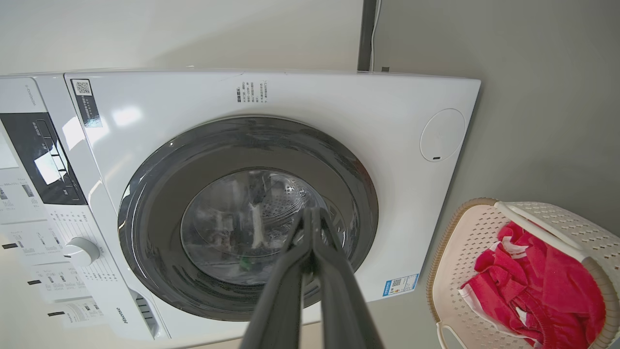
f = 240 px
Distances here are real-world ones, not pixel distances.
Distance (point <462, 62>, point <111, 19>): 0.884 m
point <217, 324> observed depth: 0.601 m
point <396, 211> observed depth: 0.541 m
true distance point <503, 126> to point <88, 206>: 0.731 m
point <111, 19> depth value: 0.615 m
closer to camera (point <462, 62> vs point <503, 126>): Point <503, 126>
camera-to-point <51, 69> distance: 0.633 m
